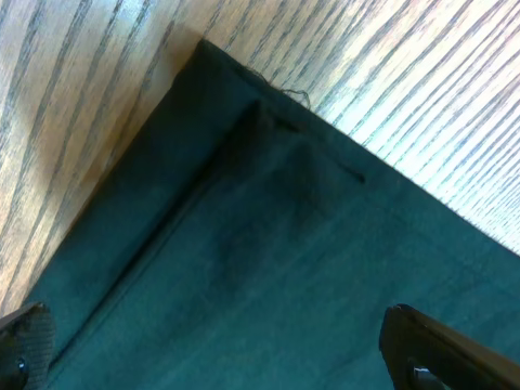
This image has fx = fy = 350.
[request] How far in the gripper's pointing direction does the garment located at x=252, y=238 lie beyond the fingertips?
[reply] 7.2 cm ahead.
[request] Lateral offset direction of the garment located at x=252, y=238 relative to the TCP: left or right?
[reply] My answer: right.
